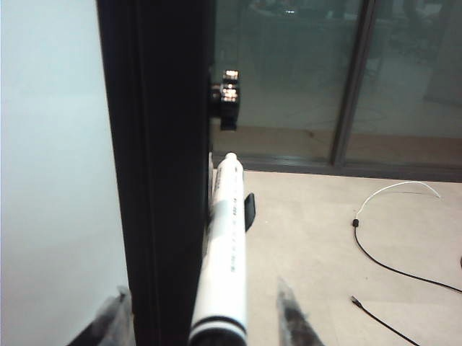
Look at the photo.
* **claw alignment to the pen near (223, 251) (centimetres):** right by 0.5, then up by 0.1
